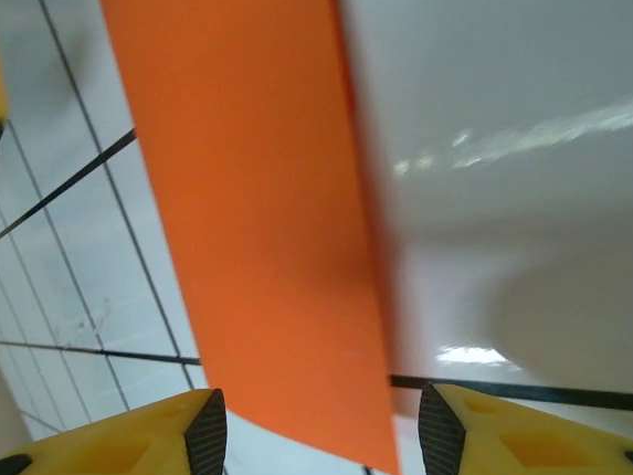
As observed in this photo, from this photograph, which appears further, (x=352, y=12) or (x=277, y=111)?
(x=277, y=111)

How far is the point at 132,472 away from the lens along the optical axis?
0.059 m

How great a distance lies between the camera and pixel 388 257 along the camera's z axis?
4.40 inches

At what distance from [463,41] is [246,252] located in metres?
0.092

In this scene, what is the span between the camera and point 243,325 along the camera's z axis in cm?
16.2

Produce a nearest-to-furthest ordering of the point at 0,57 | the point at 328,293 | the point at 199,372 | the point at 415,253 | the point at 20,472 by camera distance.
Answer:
the point at 20,472, the point at 415,253, the point at 328,293, the point at 199,372, the point at 0,57

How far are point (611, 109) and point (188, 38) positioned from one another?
115 millimetres

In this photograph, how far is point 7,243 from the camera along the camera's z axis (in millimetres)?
345

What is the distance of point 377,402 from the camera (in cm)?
12.8

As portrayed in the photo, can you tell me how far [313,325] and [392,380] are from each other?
2.9cm

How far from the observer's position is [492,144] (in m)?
0.087

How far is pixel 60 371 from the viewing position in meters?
0.365

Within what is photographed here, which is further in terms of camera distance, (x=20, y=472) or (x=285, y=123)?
(x=285, y=123)

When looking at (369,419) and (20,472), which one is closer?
(20,472)

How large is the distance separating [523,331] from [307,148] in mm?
69

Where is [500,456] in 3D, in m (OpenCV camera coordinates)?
(0.027, 0.032, 0.062)

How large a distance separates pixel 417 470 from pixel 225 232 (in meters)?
0.097

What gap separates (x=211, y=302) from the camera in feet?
0.564

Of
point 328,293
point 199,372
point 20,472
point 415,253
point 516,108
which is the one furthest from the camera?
point 199,372

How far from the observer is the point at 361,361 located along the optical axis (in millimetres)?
127

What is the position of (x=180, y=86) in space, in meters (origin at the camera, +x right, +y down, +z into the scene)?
(-0.045, -0.050, 0.144)

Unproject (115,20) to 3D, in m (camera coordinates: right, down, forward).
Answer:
(-0.072, -0.078, 0.156)
